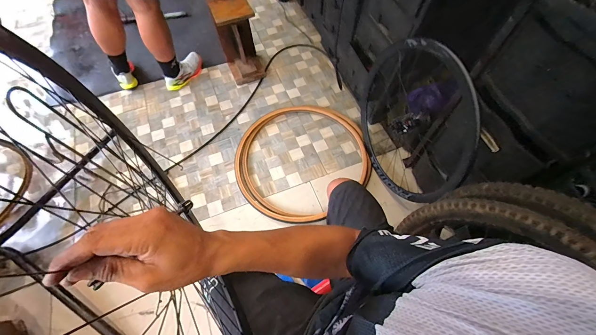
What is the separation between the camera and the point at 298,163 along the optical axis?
1339 millimetres

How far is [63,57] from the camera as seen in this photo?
5.518 ft

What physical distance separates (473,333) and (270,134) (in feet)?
4.263

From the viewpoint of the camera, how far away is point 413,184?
1.270 m

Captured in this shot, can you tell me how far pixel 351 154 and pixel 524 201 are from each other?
79.4cm

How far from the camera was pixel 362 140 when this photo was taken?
1.364 m

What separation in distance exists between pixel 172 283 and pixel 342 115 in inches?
51.58

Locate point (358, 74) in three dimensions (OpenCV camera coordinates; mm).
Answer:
(304, -464, 1327)

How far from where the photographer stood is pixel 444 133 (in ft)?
2.977

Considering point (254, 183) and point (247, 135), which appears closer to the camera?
point (254, 183)

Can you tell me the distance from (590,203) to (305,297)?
66.6cm

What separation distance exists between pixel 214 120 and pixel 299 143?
0.499 metres

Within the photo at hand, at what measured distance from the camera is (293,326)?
0.563 metres

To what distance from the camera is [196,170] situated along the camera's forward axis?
4.348 feet

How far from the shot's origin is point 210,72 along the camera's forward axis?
163.4cm

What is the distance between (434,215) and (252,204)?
0.759m

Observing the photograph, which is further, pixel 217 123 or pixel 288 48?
pixel 288 48

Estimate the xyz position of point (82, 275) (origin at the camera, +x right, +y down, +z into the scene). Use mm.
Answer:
(-190, 96, 234)

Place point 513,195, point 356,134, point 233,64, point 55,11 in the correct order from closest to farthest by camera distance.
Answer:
point 513,195, point 356,134, point 233,64, point 55,11

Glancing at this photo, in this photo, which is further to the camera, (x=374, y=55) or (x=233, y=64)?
(x=233, y=64)

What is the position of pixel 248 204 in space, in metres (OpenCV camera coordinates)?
(-0.229, 0.172, 1.236)

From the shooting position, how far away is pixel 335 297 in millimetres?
566

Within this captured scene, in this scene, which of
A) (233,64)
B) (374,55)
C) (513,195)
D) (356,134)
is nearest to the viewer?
(513,195)
